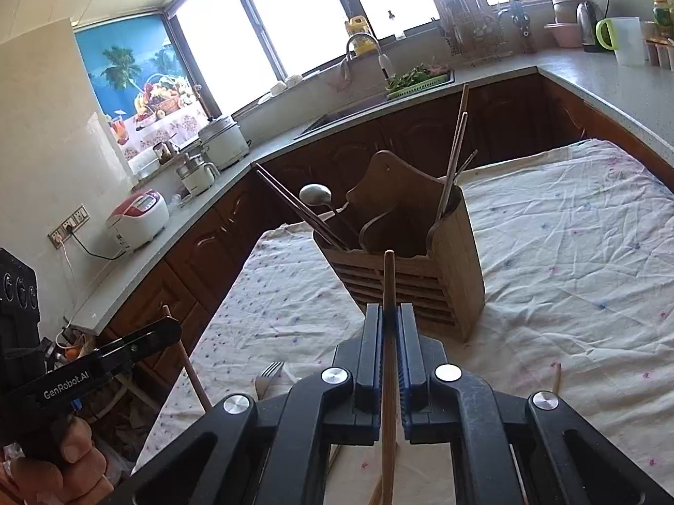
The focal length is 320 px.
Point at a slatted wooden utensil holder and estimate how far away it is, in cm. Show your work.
Pixel: (394, 203)
Edge pixels: (338, 211), (483, 284)
Size in the image = √((483 - 338)² + (284 - 211)²) = 162 px
Real size ≈ 17.5 cm
Depth = focal length × real size / size in the image = 320 × 17.5 / 162 = 34.6 cm
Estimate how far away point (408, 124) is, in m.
1.268
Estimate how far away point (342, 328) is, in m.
0.388
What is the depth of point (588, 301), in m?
0.272
